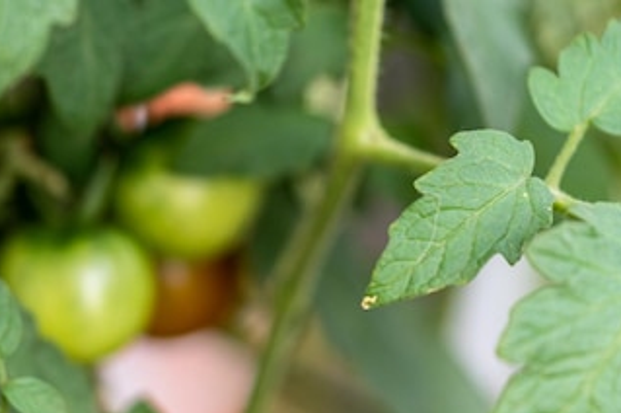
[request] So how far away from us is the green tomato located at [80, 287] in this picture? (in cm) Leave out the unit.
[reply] 66.5
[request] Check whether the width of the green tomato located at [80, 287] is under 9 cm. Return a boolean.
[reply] true
